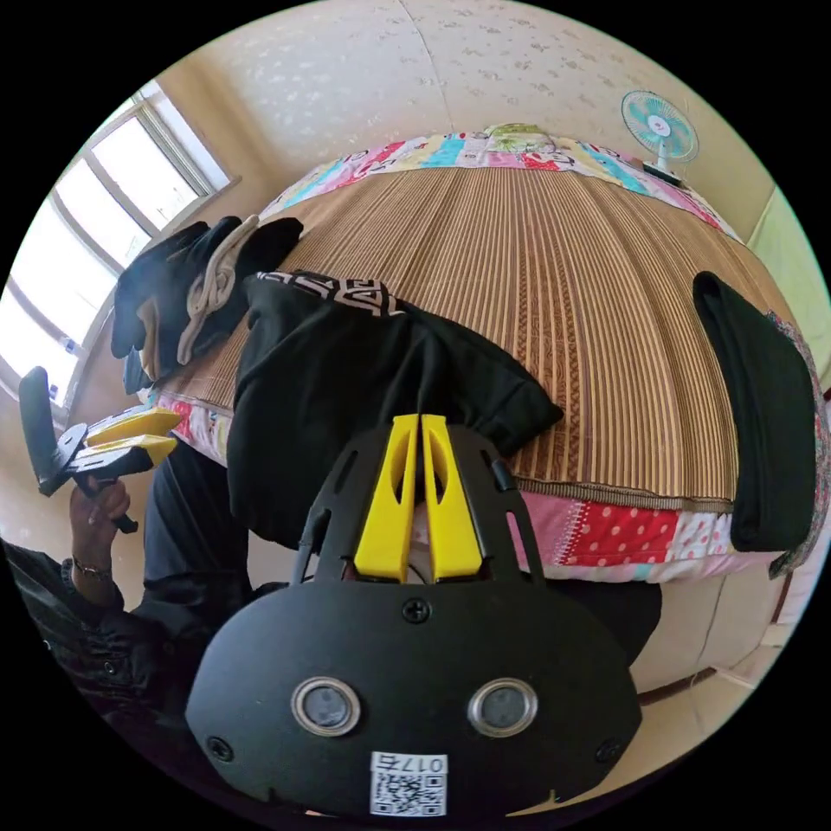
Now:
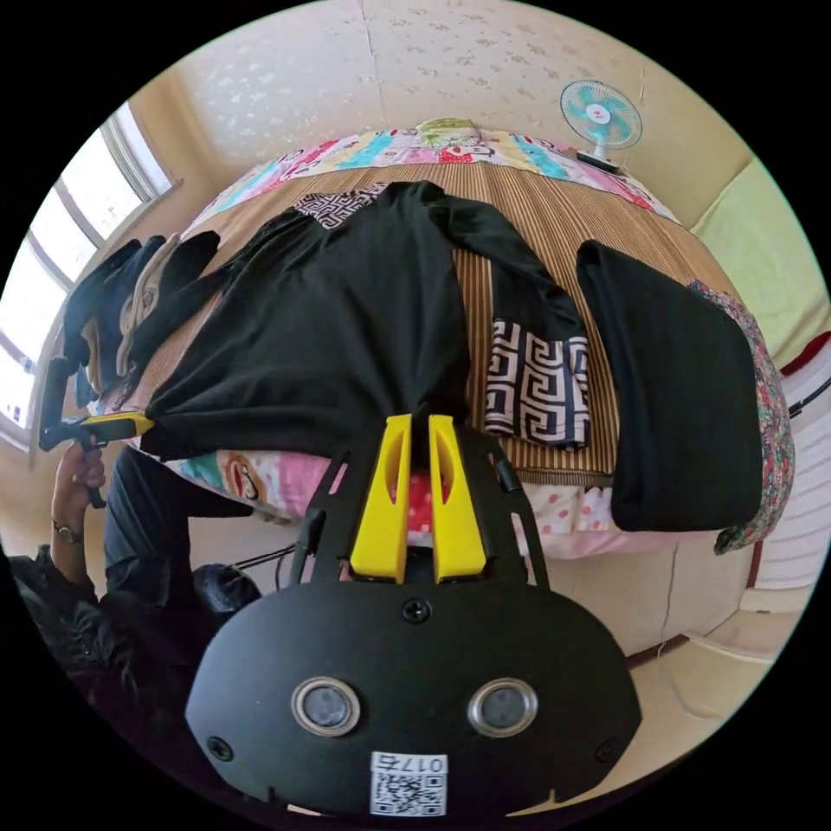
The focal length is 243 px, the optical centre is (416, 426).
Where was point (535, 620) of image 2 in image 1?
on the gripper
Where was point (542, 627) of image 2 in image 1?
on the gripper
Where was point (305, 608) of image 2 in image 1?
on the gripper
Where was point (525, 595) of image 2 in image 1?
on the gripper
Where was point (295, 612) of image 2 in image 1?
on the gripper
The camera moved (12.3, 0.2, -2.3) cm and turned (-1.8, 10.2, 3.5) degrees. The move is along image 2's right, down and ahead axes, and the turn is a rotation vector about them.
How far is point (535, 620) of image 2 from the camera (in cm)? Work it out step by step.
Match in image 1: it moves with the camera, so can't triangulate
Depth: about 4.0 cm
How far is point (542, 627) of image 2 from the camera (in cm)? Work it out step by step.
Match in image 1: it moves with the camera, so can't triangulate
Depth: about 3.9 cm
